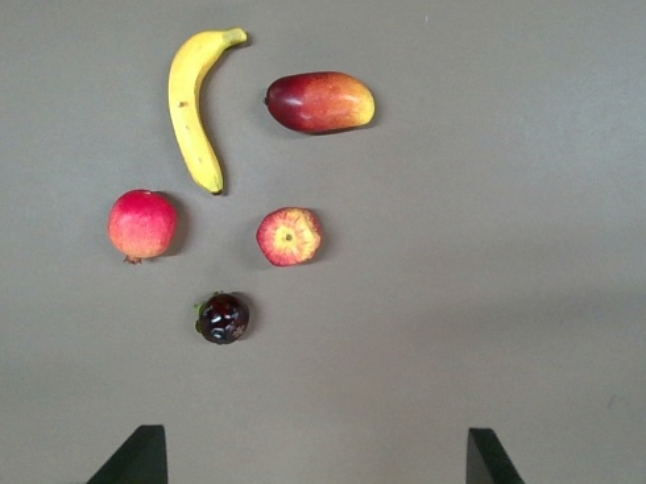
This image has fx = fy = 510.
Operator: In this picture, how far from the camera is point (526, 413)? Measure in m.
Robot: I'd estimate 0.637 meters.
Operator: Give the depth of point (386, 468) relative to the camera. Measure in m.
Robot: The depth is 0.656 meters.
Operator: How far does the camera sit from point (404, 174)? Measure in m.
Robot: Close to 0.620 meters.
